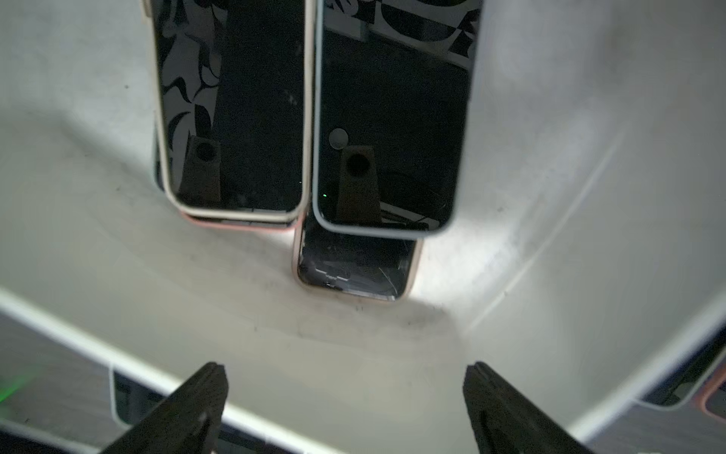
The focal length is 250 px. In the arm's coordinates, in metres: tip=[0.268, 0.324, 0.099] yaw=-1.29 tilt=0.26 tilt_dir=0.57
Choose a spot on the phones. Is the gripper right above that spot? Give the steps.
Phones: at (389, 117)
Going straight down, the gripper lands at: (363, 289)
Gap right in the picture ≈ 0.012 m
Gap up in the picture ≈ 0.093 m
Picture right, in the arm's axes = (cos(yaw), sin(yaw)) = (cos(-1.29), sin(-1.29)) = (0.277, -0.961)
Picture up, in the arm's axes = (-sin(yaw), cos(yaw)) = (0.961, 0.277)
Move = gap right × picture right + gap up × picture up = 0.012 × (0.277, -0.961) + 0.093 × (0.961, 0.277) = (0.093, 0.014) m
Goal = tip + move = (0.268, 0.324) + (0.093, 0.014) = (0.361, 0.338) m
Distance to move = √(0.093² + 0.014²) = 0.094 m
Lined up (within 0.02 m)? 0.094 ≥ 0.02, so no
